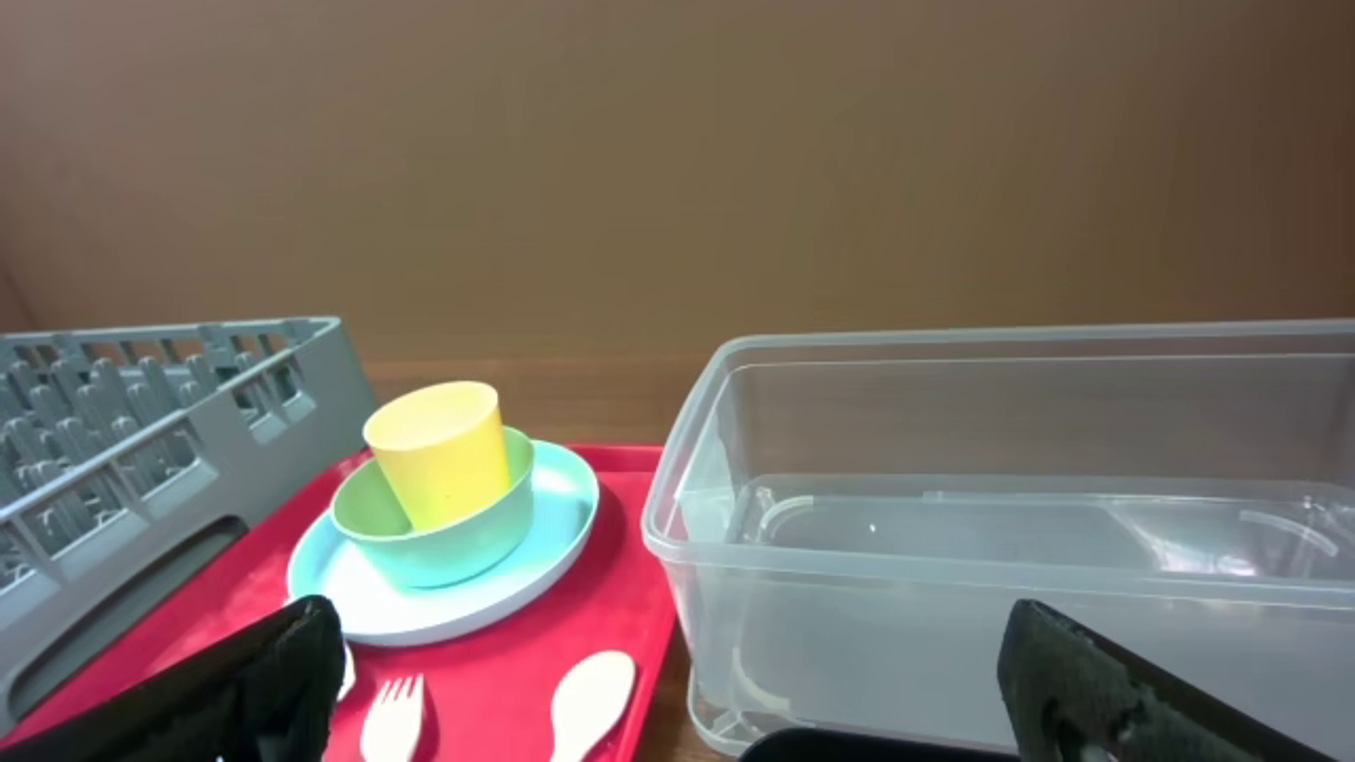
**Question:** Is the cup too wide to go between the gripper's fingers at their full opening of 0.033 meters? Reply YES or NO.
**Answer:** YES.

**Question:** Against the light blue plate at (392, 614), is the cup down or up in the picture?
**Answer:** Up.

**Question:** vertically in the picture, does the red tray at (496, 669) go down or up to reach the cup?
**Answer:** Up.

